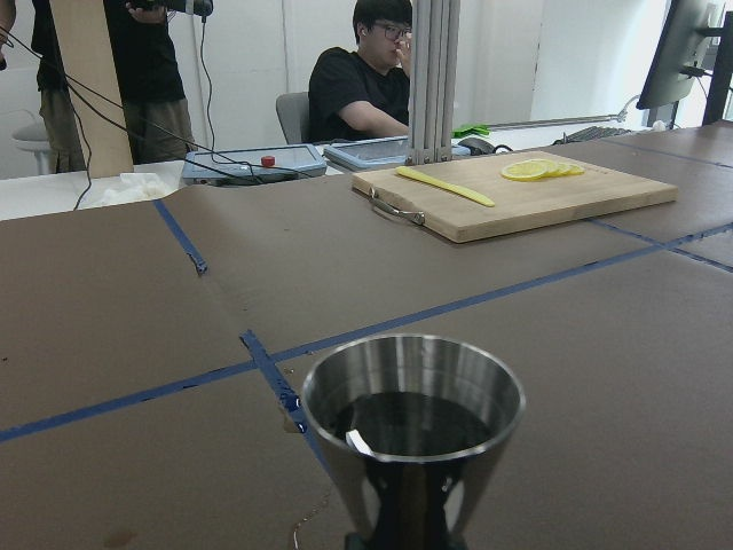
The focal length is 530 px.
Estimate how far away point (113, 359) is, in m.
0.344
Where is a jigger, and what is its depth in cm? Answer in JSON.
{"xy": [414, 415], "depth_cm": 19.9}
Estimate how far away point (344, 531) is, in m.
0.223
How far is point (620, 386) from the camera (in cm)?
31.6
